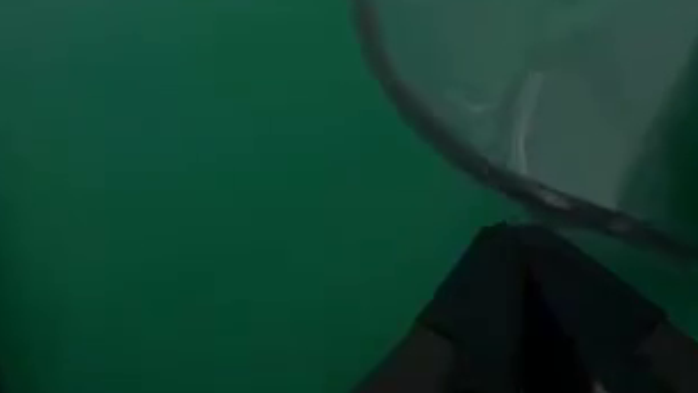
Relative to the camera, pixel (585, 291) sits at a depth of 8.0 centimetres.
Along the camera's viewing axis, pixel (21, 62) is 22.4 centimetres out.
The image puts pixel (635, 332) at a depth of 6.9 centimetres.
